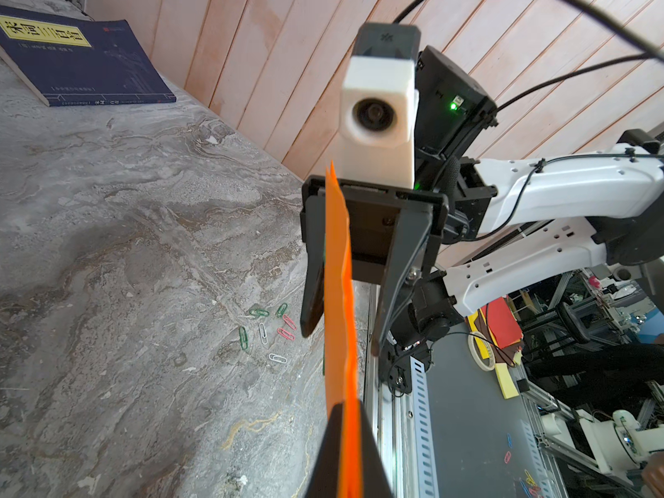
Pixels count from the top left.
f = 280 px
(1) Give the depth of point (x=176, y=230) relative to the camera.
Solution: approx. 379 mm
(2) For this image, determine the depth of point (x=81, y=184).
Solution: approx. 340 mm
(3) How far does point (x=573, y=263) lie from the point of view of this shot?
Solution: approx. 354 mm
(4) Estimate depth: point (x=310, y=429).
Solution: approx. 337 mm
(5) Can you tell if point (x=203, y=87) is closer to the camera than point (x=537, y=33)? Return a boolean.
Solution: false
